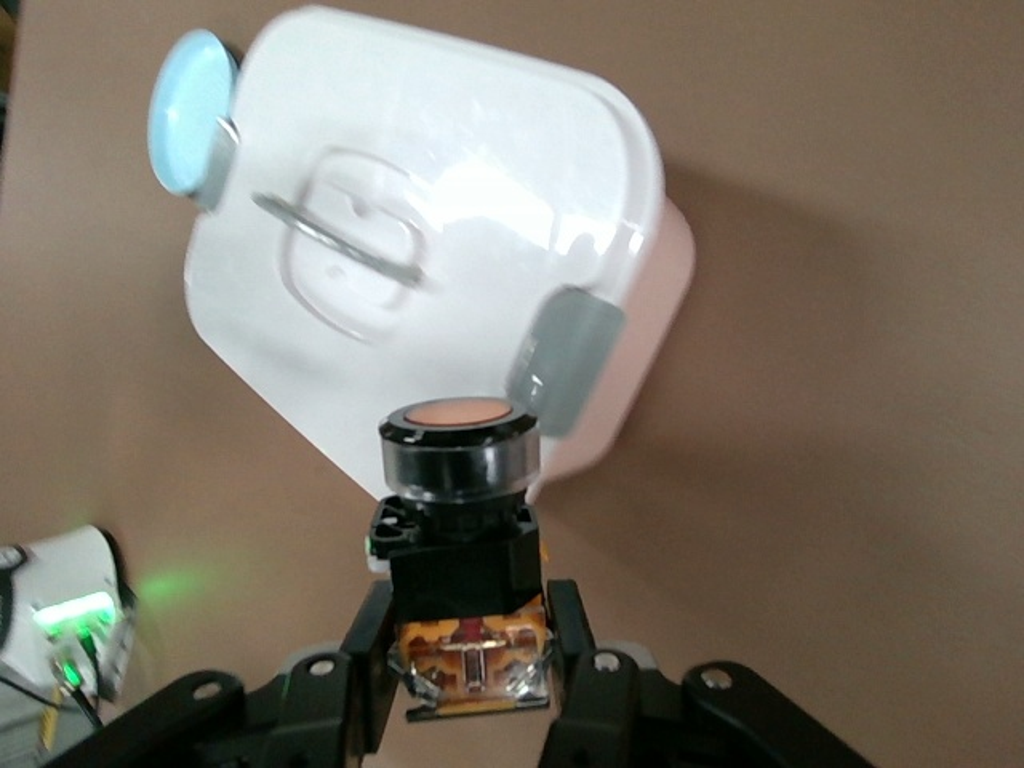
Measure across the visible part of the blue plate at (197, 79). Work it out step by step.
Physical size ≈ 18.7 cm
Edge pixels: (163, 185), (214, 33)
Size in pixels = √((214 − 163)² + (185 − 33)²) = 160 px
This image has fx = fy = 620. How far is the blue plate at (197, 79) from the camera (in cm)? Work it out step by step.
Depth = focal length × physical size ÷ size in pixels = 620 × 18.7 ÷ 160 = 72.5 cm
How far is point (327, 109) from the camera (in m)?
0.371
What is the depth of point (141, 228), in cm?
83.1
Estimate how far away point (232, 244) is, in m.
0.425
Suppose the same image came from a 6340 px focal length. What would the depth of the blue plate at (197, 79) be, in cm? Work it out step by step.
Depth = focal length × physical size ÷ size in pixels = 6340 × 18.7 ÷ 160 = 741.0 cm
